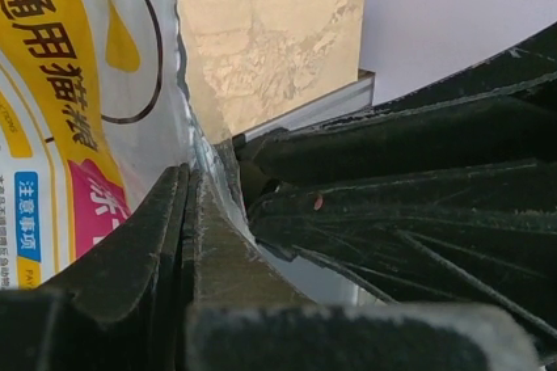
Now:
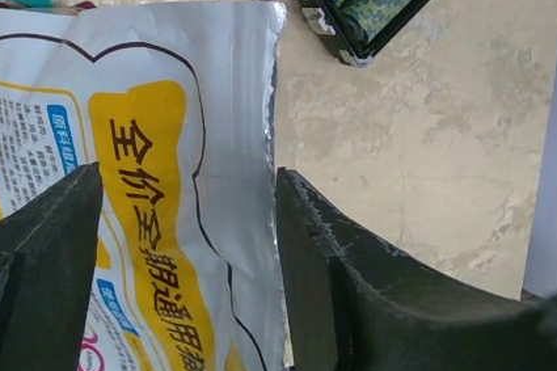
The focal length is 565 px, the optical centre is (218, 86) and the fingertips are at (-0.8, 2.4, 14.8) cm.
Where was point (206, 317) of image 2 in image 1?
out of view
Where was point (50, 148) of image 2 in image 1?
out of view
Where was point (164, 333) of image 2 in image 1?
[21, 51]
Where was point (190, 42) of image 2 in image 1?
out of view
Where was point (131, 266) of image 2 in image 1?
out of view
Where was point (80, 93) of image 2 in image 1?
out of view
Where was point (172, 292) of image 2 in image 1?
out of view
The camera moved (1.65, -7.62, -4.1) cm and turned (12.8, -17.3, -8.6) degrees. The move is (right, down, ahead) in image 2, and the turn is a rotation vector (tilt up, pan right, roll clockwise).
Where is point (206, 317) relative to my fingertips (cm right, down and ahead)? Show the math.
Same point in image 1: out of view, so can't triangulate
Estimated depth ≈ 19.4 cm
Right of the camera = (x - centre x) · depth / focal length = (206 - 218) · 19.4 / 565 = -0.4 cm
Down from the camera = (y - centre y) · depth / focal length = (317 - 86) · 19.4 / 565 = 7.9 cm
From the fingertips = (right, down, depth) - fingertips = (-0.4, 7.9, 19.4) - (-0.8, 2.4, 14.8) = (0.4, 5.5, 4.6) cm
Between the fingers? no
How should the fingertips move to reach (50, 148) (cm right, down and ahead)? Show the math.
Same point in image 1: out of view, so can't triangulate
Estimated depth ≈ 21.5 cm
Right of the camera = (x - centre x) · depth / focal length = (50 - 218) · 21.5 / 565 = -6.4 cm
Down from the camera = (y - centre y) · depth / focal length = (148 - 86) · 21.5 / 565 = 2.4 cm
From the fingertips = (right, down, depth) - fingertips = (-6.4, 2.4, 21.5) - (-0.8, 2.4, 14.8) = (-5.6, 0.0, 6.7) cm
Between the fingers? no
